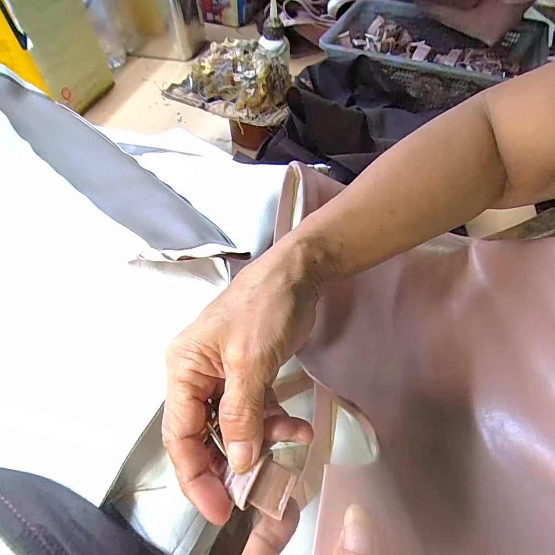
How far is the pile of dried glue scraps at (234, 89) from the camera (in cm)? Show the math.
Endpoints: (163, 89), (289, 89)
True size ≈ 15.9 cm
Apparent size = 289 - 163 = 126 px
Focal length ≈ 340 px
Distance from the camera = focal length * true size / apparent size = 340 * 15.9 / 126 = 42.9 cm
